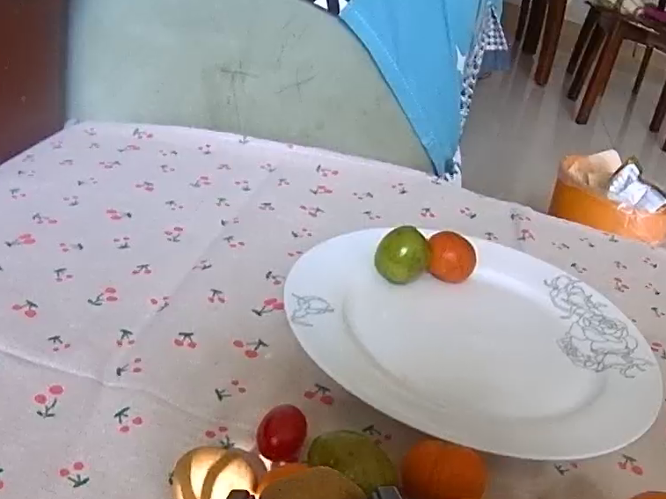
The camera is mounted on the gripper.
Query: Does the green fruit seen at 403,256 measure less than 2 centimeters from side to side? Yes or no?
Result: no
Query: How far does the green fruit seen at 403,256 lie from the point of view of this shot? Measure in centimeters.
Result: Close to 36.1 centimeters.
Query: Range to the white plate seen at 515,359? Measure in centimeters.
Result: 33.5 centimeters, roughly.
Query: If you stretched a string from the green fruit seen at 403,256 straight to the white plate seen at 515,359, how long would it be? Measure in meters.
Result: Roughly 0.084 meters in a straight line.
